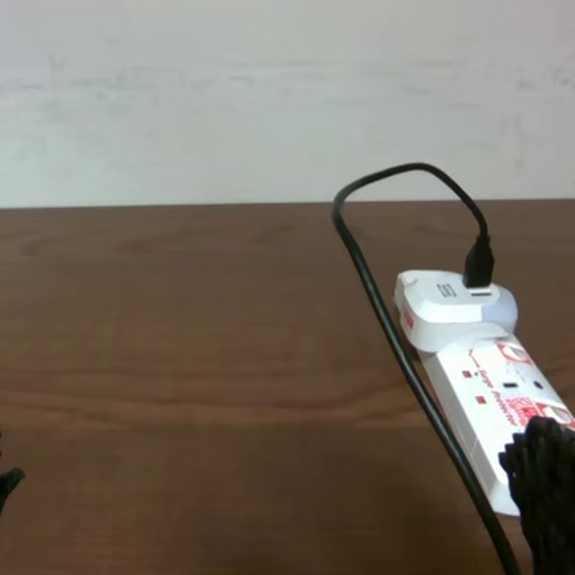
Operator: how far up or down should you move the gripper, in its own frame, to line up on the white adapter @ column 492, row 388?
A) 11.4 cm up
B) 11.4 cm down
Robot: B
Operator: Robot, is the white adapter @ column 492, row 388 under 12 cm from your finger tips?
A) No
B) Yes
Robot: A
